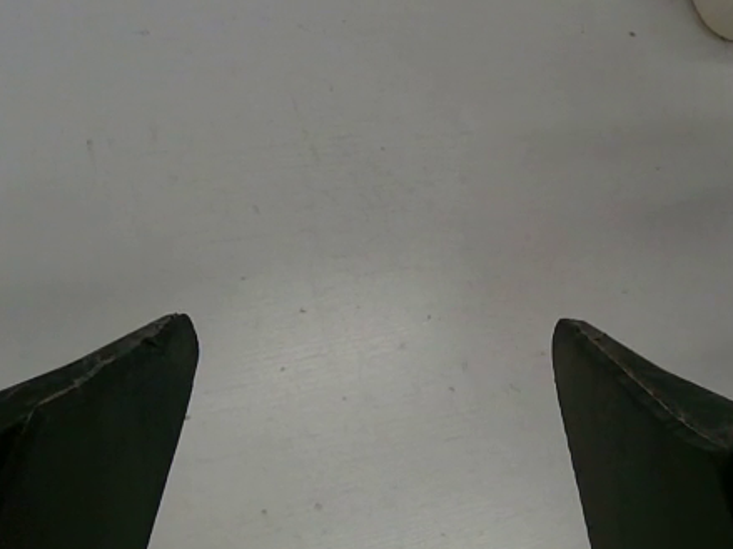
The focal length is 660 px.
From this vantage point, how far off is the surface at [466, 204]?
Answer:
52.1cm.
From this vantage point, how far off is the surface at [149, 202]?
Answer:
46.2cm.
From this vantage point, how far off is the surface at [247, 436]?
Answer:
43.8cm.
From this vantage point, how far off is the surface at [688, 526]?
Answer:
7.9cm.
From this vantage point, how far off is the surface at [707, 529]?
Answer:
7.5cm.
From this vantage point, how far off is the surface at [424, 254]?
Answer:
50.1cm.
